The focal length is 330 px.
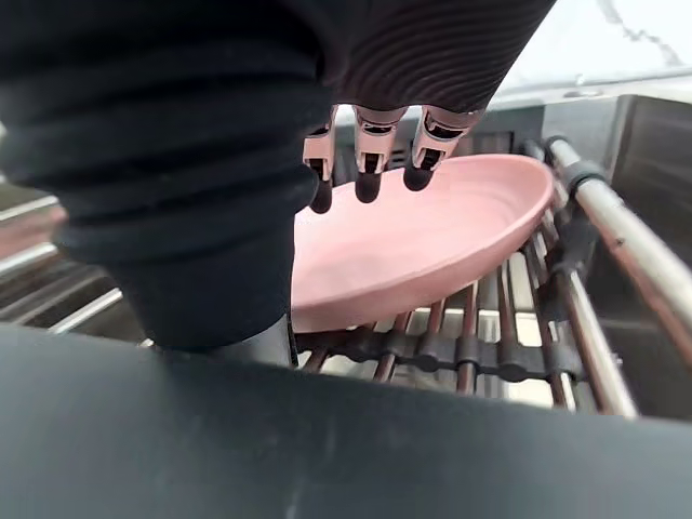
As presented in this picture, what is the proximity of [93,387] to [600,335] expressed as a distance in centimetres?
15.0

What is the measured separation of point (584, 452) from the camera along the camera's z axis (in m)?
0.041

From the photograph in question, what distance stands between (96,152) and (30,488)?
1.88 inches

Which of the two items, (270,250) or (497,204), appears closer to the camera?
(270,250)

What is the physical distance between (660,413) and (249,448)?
0.225m

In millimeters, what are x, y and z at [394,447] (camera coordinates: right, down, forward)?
(8, 24, 44)

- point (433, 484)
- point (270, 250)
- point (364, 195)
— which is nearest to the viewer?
point (433, 484)

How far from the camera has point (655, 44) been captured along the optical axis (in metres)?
0.314

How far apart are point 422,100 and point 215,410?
7.9 centimetres

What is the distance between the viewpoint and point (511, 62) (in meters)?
0.073

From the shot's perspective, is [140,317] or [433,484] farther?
[140,317]

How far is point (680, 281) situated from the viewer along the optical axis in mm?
76

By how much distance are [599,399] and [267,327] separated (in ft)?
0.321

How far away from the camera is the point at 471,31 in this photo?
57mm

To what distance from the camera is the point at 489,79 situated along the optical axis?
73 millimetres

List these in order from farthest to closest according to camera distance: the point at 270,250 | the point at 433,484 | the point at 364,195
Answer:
the point at 364,195 → the point at 270,250 → the point at 433,484

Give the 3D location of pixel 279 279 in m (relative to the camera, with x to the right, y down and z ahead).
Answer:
(-0.012, 0.002, 0.066)

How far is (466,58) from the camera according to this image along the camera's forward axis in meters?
0.064

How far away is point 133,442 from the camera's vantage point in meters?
0.050

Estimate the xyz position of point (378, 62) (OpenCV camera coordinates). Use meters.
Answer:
(0.008, -0.041, 0.065)

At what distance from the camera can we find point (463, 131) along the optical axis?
0.110 meters

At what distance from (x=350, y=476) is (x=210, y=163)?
1.83 inches
